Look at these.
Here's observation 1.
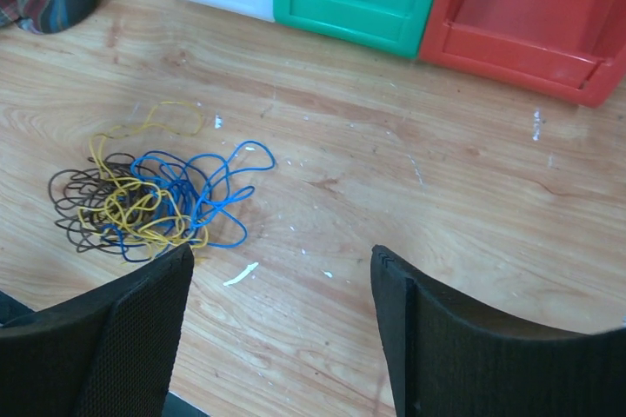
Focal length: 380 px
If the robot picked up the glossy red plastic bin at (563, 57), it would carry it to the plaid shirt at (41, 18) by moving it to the left in the frame.
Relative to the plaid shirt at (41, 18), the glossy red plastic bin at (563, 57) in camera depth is closer.
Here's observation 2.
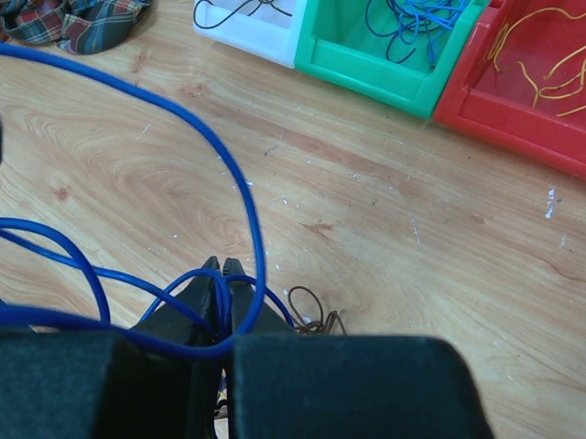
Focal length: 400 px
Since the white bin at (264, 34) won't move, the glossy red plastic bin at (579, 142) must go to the left in the image to meet it.
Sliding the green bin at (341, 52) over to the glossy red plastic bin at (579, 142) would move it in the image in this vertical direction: down.
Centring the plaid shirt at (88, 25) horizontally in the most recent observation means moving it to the right.
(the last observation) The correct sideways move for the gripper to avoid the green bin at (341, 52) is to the left.
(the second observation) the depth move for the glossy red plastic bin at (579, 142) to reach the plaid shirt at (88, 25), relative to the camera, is farther
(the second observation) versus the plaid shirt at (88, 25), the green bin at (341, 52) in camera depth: closer
